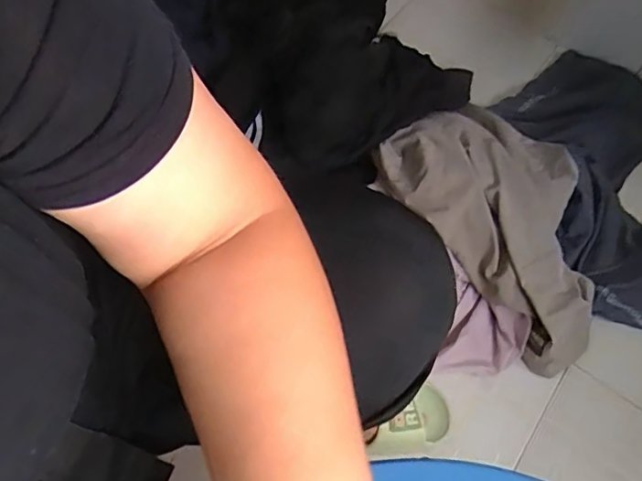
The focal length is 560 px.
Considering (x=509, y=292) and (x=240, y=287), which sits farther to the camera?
(x=509, y=292)

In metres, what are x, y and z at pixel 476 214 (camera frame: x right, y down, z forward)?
(0.235, -0.040, 0.843)

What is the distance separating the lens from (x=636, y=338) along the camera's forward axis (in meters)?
0.856

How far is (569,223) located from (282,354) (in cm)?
75.0

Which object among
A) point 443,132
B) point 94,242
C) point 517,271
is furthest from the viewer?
point 443,132

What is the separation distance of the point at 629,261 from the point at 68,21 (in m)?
0.919

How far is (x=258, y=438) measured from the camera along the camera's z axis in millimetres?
239

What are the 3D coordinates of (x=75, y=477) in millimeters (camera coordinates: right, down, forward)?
(-134, 130, 304)

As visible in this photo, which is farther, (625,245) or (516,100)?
(516,100)

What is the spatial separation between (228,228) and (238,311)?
43 mm

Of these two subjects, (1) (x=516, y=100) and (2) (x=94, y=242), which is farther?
(1) (x=516, y=100)

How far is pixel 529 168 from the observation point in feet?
2.859

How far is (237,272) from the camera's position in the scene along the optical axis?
26.2 cm

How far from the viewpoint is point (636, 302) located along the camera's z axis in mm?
875

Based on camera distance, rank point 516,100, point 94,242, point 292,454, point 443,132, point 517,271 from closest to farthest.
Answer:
point 292,454, point 94,242, point 517,271, point 443,132, point 516,100

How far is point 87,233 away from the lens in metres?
0.265

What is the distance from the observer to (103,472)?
320 millimetres

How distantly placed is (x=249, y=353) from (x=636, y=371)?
788mm

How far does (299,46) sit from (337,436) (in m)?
0.850

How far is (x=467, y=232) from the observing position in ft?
2.778

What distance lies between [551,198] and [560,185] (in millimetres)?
31

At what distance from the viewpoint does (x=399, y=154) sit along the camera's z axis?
0.909m

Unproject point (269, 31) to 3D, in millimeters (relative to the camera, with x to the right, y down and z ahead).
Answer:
(-93, -376, 1000)
